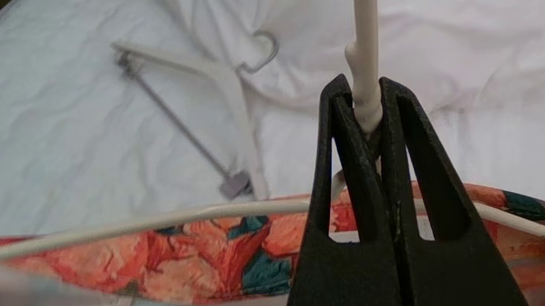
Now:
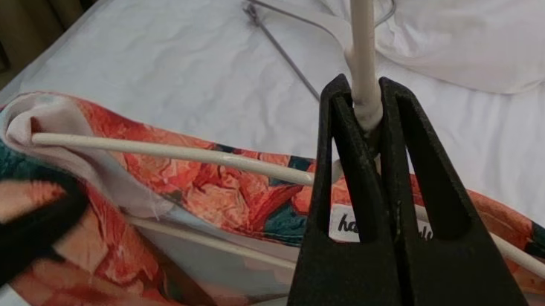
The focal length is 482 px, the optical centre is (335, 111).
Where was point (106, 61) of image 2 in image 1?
out of view
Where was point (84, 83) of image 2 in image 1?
out of view
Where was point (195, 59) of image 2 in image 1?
[61, 119]
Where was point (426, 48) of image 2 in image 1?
[312, 88]
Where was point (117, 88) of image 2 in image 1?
out of view
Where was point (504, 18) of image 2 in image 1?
[385, 52]
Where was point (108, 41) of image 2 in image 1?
out of view
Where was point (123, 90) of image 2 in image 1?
out of view
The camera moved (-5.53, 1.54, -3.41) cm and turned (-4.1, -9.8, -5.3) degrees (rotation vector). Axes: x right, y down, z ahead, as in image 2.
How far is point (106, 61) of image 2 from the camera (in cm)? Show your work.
In image 1: out of view, so can't triangulate
Depth by eye ≈ 91.4 cm
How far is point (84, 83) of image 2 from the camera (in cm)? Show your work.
In image 1: out of view, so can't triangulate
Depth by eye ≈ 88.1 cm
